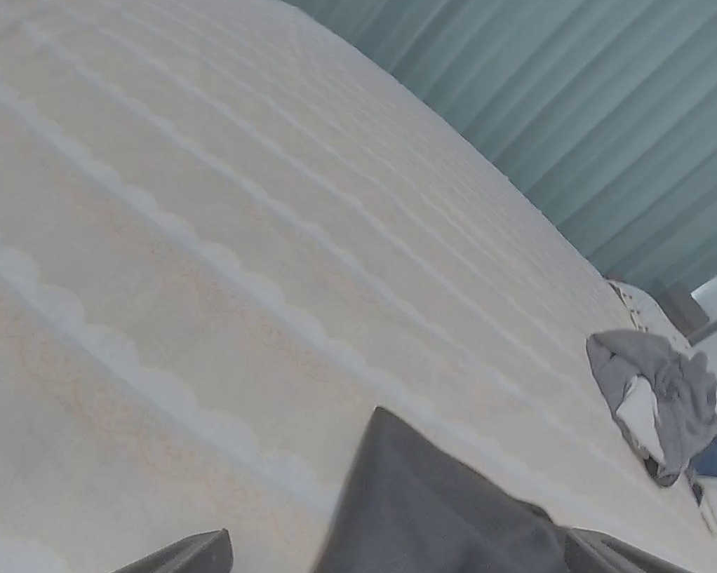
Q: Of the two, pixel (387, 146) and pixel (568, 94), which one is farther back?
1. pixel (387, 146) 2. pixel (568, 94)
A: 2
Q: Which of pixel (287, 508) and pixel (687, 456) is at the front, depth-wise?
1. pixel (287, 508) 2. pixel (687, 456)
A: 1
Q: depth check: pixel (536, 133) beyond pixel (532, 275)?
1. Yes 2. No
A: 1
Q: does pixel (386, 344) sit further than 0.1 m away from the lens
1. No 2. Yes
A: 2
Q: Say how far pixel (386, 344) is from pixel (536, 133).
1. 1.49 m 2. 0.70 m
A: 1
